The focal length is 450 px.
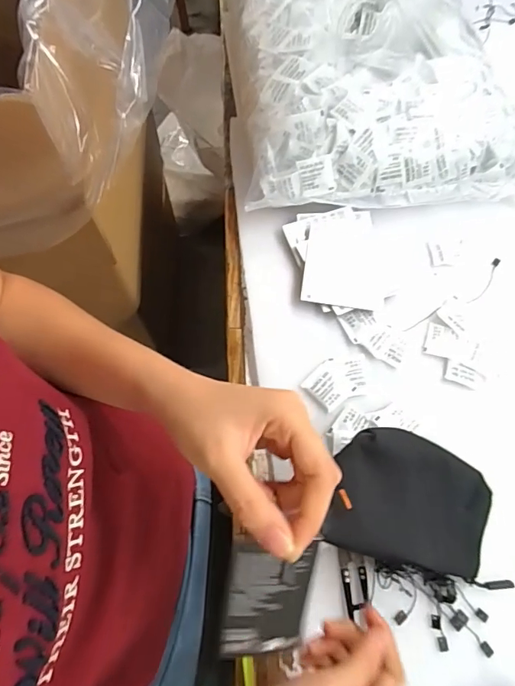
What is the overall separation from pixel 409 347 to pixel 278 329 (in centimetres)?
14.3

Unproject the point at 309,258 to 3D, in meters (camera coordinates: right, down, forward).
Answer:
(0.063, -0.100, 0.510)

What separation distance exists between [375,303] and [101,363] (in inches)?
12.13

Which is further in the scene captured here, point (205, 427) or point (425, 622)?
point (425, 622)

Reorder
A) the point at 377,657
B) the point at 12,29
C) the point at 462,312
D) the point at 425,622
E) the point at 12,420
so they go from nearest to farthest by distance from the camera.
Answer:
the point at 12,420 → the point at 377,657 → the point at 425,622 → the point at 462,312 → the point at 12,29

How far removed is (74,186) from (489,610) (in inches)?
21.33

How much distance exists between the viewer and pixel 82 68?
0.404m

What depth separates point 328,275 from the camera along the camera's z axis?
49.9 cm

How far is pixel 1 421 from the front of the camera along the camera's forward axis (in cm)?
23.7

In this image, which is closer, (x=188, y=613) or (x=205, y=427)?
(x=205, y=427)

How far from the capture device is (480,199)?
538 mm

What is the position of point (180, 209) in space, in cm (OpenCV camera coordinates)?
(-21.4, -39.5, 129.8)

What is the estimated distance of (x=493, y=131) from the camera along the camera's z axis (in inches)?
20.23

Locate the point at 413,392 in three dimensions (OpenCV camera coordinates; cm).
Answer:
(16.6, 4.9, 46.3)

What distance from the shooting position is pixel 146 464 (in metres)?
0.356

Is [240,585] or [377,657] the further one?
[377,657]

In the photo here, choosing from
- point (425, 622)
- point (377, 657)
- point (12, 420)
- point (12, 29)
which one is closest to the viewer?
point (12, 420)

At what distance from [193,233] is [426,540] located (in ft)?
3.875

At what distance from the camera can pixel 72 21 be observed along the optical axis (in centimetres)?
41.1

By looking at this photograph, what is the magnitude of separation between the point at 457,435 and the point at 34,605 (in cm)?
38.1

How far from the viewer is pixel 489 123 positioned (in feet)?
1.677

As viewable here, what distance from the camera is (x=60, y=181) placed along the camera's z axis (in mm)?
424

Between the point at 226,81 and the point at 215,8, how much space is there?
1615 millimetres
